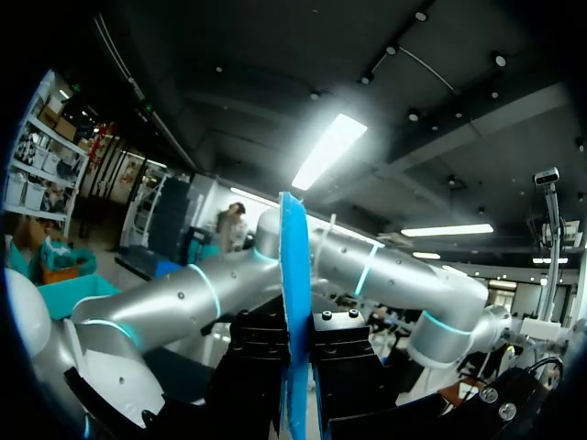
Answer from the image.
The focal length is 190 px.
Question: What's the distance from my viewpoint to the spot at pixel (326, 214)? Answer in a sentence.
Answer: Along the camera's viewing axis, the spot at pixel (326, 214) is 5.01 metres out.

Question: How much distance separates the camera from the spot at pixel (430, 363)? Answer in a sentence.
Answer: The spot at pixel (430, 363) has a depth from the camera of 0.22 metres.

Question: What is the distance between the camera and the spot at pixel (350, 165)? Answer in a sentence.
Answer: The spot at pixel (350, 165) has a depth from the camera of 3.06 metres.

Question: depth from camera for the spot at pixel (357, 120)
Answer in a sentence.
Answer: The spot at pixel (357, 120) is at a depth of 1.42 metres.

